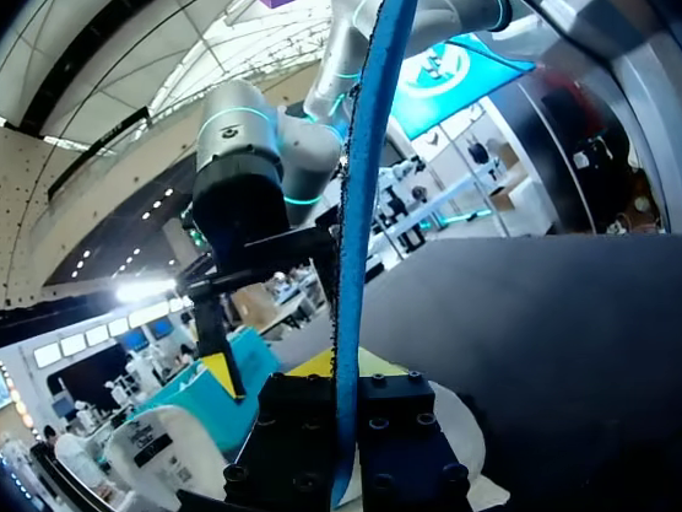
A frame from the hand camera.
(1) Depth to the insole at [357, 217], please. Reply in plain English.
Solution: Estimated at 62 millimetres.
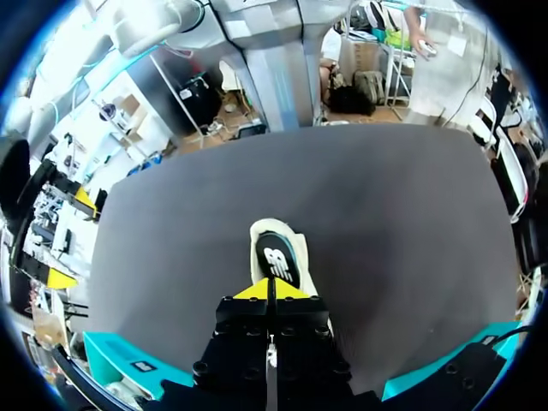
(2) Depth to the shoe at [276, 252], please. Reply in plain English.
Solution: Estimated at 258 millimetres.
